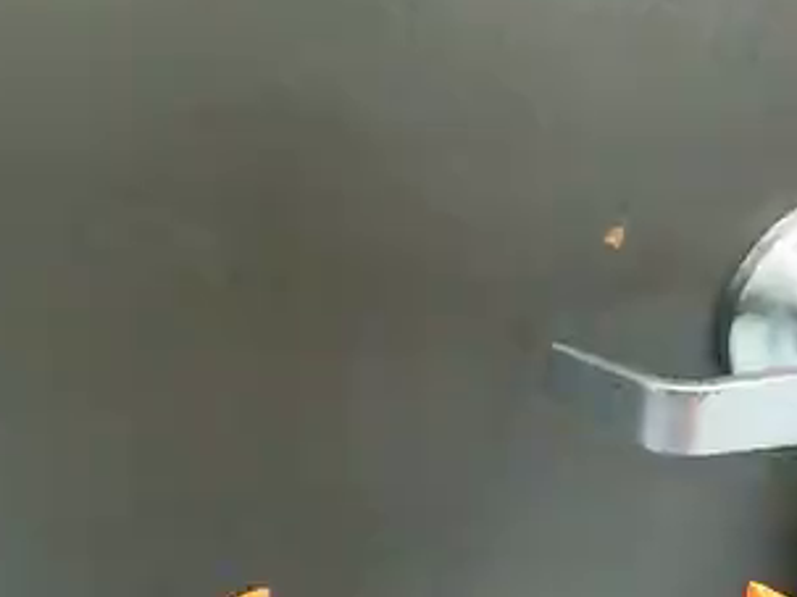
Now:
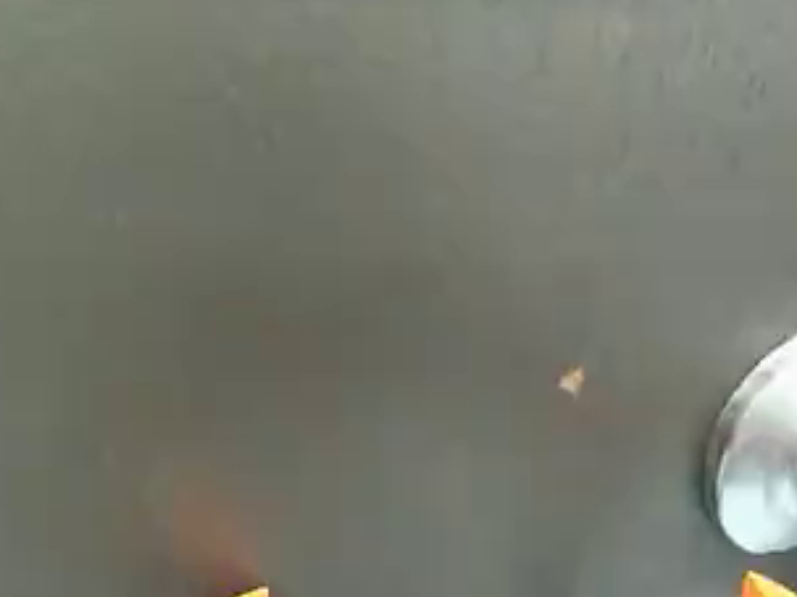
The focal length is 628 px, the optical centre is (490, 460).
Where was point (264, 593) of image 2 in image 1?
moved
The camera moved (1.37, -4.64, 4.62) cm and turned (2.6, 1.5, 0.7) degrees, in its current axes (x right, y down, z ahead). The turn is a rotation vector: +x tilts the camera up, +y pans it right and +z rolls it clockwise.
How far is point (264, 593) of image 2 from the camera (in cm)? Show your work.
Same point in image 1: it moved, so can't triangulate
Depth ≈ 15.9 cm
